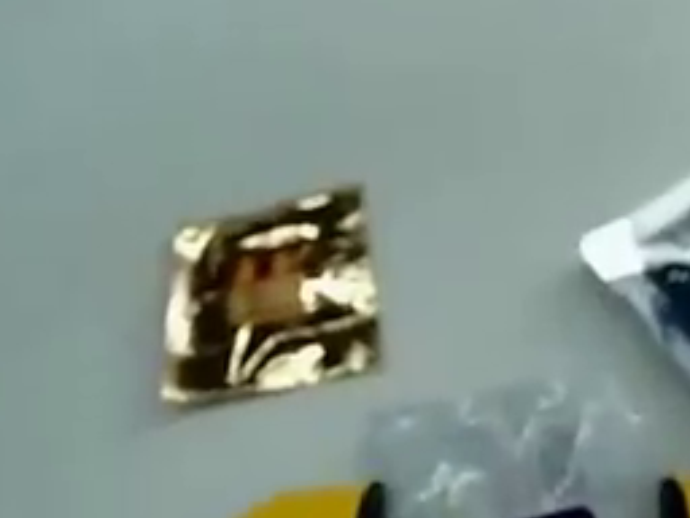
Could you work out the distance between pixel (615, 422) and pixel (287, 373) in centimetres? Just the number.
8.5
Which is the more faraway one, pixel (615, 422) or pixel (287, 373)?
pixel (287, 373)
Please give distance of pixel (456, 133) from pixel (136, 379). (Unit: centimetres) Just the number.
12.9
